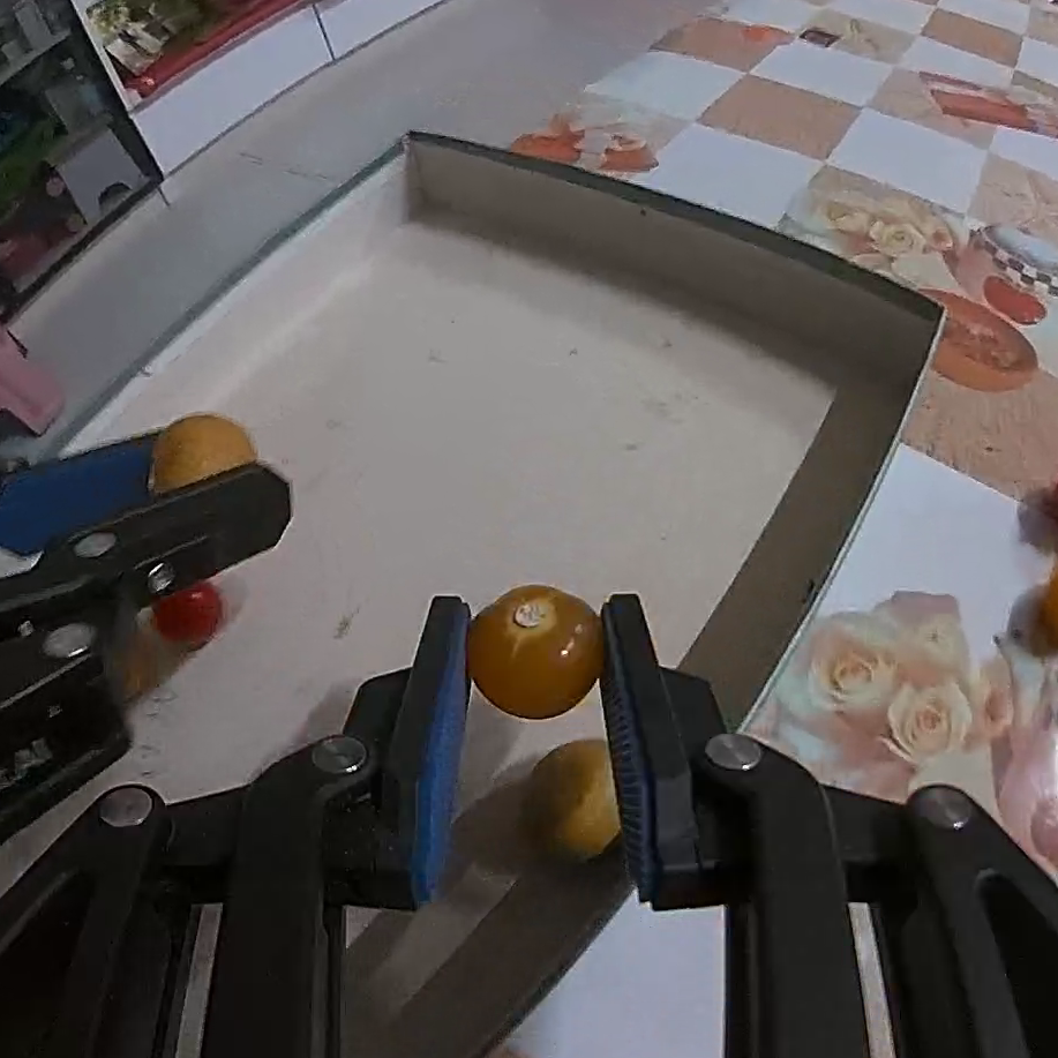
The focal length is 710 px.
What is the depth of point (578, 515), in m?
0.185
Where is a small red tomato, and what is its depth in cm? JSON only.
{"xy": [192, 614], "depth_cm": 16.6}
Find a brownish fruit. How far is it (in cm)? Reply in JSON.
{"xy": [532, 651], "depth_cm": 10.7}
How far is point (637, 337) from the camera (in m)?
0.218
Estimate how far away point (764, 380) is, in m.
0.200
